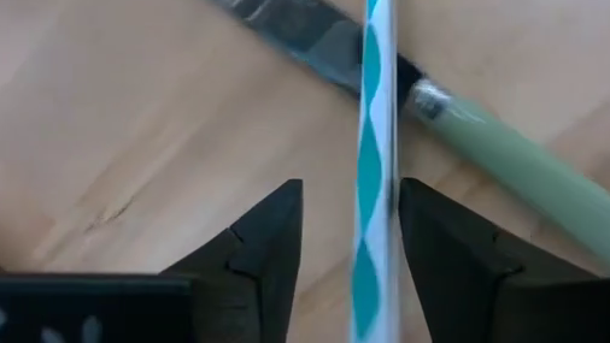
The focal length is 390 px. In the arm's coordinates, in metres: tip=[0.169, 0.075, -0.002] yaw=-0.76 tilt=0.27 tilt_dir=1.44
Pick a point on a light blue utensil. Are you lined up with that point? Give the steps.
Light blue utensil: pixel (373, 151)
Where the gripper would land: (356, 197)
Offset right in the picture ~ 0.005 m
Offset up in the picture ~ 0.014 m
Picture right, in the arm's axes = (cos(yaw), sin(yaw)) = (cos(-0.76), sin(-0.76)) = (0.725, -0.689)
Picture up, in the arm's axes = (-sin(yaw), cos(yaw)) = (0.689, 0.725)
Move = offset right * picture right + offset up * picture up = 0.005 * (0.725, -0.689) + 0.014 * (0.689, 0.725) = (0.013, 0.007) m
Goal = tip + move = (0.169, 0.075) + (0.013, 0.007) = (0.182, 0.082) m
Length of the move = sqrt(0.013**2 + 0.007**2) = 0.015 m
Lined up (within 0.02 m)? 0.015 < 0.02, so yes
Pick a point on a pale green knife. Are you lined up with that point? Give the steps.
Pale green knife: pixel (497, 151)
Where the gripper would land: (356, 197)
Offset right in the picture ~ 0.039 m
Offset up in the picture ~ 0.013 m
Picture right, in the arm's axes = (cos(yaw), sin(yaw)) = (cos(-0.76), sin(-0.76)) = (0.725, -0.689)
Picture up, in the arm's axes = (-sin(yaw), cos(yaw)) = (0.689, 0.725)
Move = offset right * picture right + offset up * picture up = 0.039 * (0.725, -0.689) + 0.013 * (0.689, 0.725) = (0.037, -0.017) m
Goal = tip + move = (0.169, 0.075) + (0.037, -0.017) = (0.206, 0.058) m
Length of the move = sqrt(0.037**2 + (-0.017)**2) = 0.041 m
Lined up (within 0.02 m)? 0.041 >= 0.02, so no
